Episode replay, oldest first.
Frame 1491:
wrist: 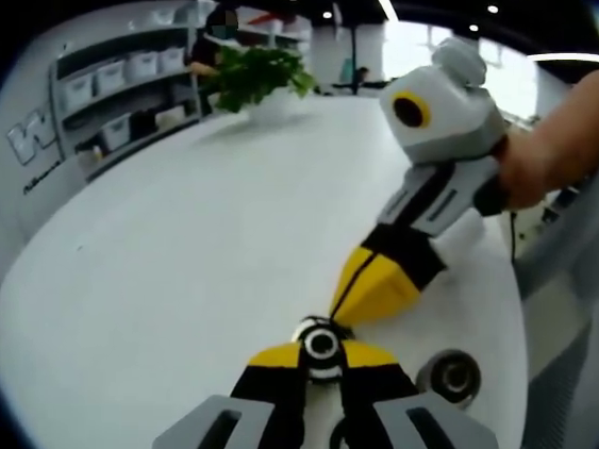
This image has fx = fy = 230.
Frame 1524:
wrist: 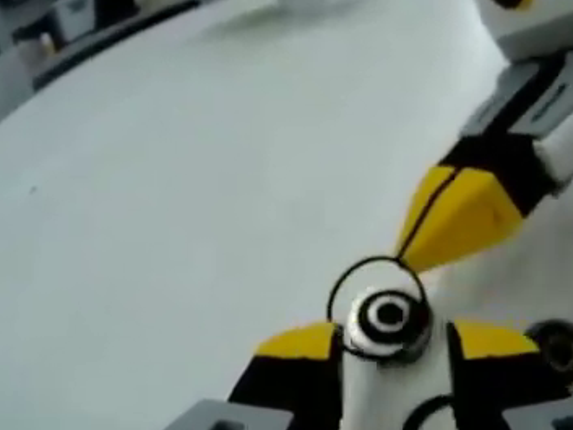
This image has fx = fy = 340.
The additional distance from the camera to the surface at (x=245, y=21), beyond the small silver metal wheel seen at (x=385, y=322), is 21 inches.
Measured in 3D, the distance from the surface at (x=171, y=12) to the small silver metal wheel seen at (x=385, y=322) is 109 inches.
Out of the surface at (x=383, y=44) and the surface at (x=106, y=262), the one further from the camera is the surface at (x=383, y=44).
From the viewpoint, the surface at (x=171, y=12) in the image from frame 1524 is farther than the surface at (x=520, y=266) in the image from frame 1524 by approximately 82 inches.
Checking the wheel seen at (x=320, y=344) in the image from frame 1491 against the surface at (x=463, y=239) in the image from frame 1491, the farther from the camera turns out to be the surface at (x=463, y=239) in the image from frame 1491.
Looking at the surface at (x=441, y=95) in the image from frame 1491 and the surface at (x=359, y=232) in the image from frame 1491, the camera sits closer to the surface at (x=441, y=95) in the image from frame 1491.
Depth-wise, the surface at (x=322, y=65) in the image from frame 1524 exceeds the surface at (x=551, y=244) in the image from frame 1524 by 10 inches.
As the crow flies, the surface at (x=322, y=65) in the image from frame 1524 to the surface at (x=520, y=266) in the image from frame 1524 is 14 inches.
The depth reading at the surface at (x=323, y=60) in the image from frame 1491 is 155 inches.
